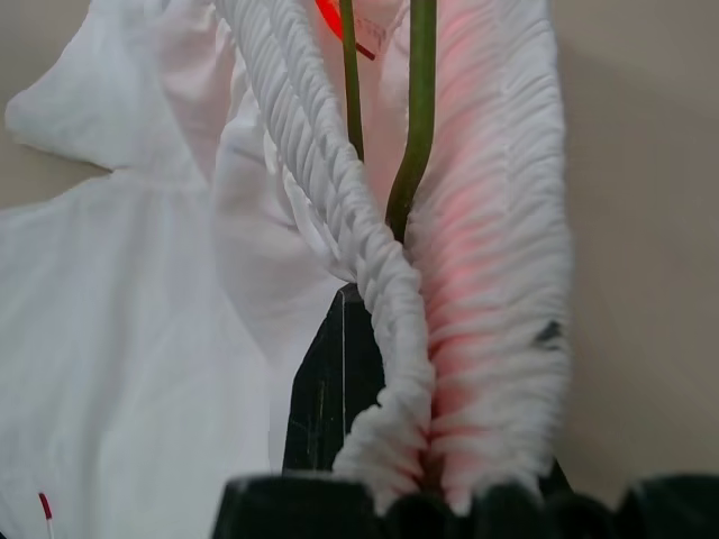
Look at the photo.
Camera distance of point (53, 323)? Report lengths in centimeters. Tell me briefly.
The distance from the camera to point (53, 323) is 26.7 cm.
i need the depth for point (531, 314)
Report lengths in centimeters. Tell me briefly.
The distance from the camera to point (531, 314) is 10.3 cm.
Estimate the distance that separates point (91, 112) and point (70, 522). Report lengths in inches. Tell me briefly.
A straight line from point (91, 112) to point (70, 522) would be 9.8 in long.
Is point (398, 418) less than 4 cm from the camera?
no
